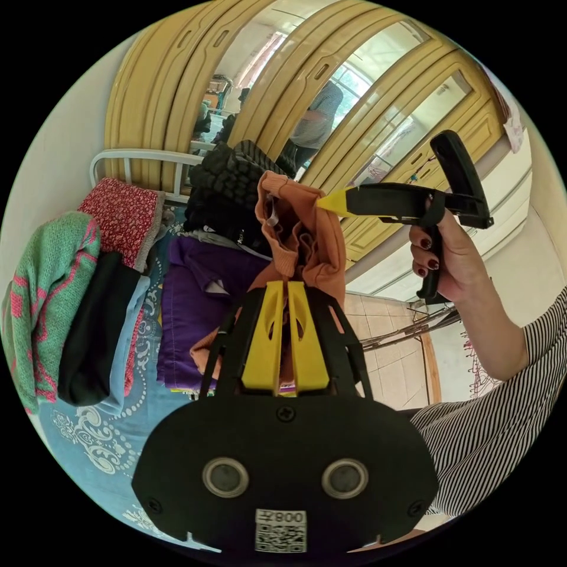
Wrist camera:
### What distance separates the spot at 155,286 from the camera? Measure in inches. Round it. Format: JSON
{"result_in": 24}

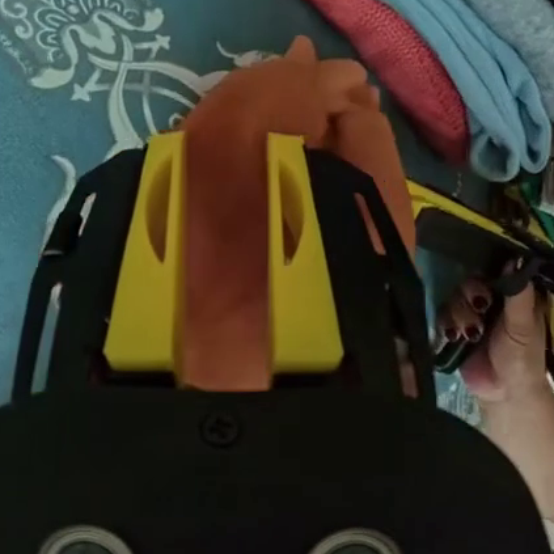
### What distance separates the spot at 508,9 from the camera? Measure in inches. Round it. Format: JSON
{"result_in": 11}

